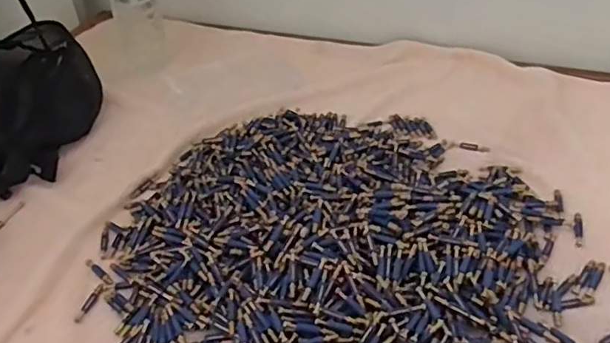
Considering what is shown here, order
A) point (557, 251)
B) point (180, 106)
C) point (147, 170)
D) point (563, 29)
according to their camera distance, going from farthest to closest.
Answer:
point (563, 29)
point (180, 106)
point (147, 170)
point (557, 251)

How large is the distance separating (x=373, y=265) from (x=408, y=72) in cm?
32.7

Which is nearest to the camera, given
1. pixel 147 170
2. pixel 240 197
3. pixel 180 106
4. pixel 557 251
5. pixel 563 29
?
pixel 557 251

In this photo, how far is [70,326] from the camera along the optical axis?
474 mm

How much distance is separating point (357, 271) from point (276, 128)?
23.2cm

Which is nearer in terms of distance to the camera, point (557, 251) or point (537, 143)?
point (557, 251)

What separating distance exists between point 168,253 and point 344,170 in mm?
189

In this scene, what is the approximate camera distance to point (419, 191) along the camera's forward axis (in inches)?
21.17

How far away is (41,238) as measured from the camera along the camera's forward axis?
55.0cm

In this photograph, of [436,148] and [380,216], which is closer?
[380,216]

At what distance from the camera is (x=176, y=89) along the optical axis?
0.737m

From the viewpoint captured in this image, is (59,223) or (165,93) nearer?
(59,223)

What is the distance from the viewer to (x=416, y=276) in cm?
47.6

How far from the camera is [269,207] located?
0.539 m

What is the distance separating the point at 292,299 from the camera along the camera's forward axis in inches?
18.19

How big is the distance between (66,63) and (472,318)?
0.559 m

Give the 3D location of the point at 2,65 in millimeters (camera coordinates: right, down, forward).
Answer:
(-429, -150, 791)

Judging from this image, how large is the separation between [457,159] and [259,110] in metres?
0.237

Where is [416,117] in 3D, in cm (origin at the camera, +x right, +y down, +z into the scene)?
(12.9, -6.3, 66.8)

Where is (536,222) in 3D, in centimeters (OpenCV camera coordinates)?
(20.6, 4.5, 52.6)

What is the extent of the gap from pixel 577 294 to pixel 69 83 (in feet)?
1.929

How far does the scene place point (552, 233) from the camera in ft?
1.704

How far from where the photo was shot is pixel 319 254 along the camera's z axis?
1.591 ft
